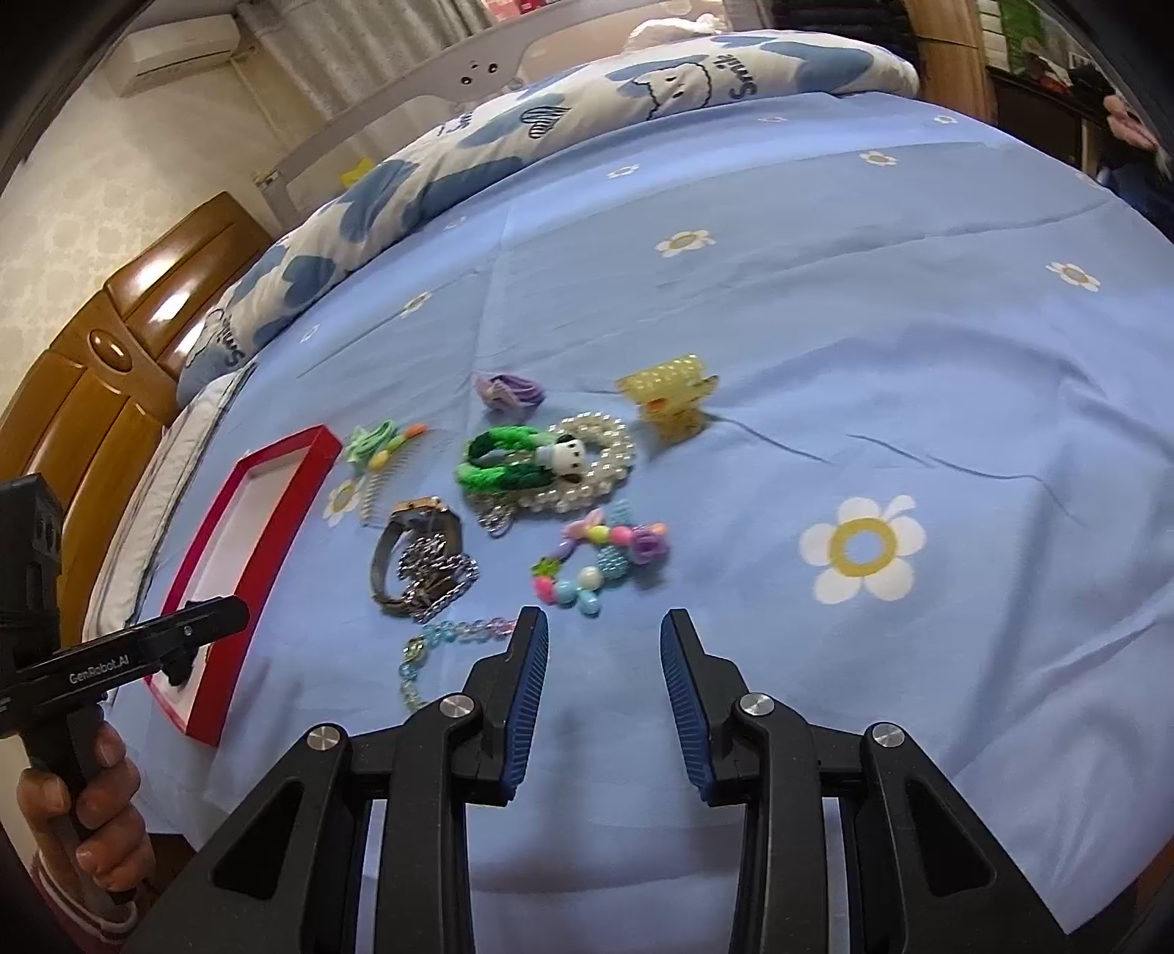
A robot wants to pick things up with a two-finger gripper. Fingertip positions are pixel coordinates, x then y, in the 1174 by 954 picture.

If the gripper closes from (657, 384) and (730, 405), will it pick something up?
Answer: Yes

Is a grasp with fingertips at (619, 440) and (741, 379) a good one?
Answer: Yes

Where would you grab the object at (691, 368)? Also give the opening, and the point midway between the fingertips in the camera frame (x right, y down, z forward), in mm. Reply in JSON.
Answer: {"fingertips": [[609, 437], [737, 369]], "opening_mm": 73, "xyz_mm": [38, -50, 214]}

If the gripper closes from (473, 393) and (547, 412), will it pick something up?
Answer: Yes

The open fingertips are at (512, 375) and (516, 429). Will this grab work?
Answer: No

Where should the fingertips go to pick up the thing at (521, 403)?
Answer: [[467, 399], [555, 407]]

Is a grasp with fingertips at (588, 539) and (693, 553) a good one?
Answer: Yes

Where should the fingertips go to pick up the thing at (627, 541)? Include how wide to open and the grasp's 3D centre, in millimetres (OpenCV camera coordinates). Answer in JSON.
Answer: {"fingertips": [[615, 591], [637, 515]], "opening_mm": 35, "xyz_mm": [12, 19, 177]}

